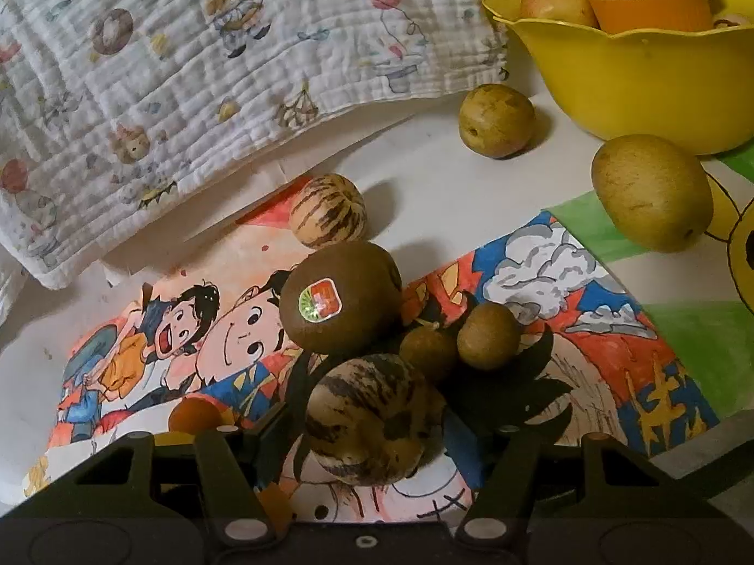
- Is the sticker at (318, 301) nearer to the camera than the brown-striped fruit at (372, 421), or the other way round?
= brown-striped fruit
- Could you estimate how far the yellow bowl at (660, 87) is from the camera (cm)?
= 13.8
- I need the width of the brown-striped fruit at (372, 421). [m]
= 0.050
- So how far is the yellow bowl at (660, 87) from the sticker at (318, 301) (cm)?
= 20.3
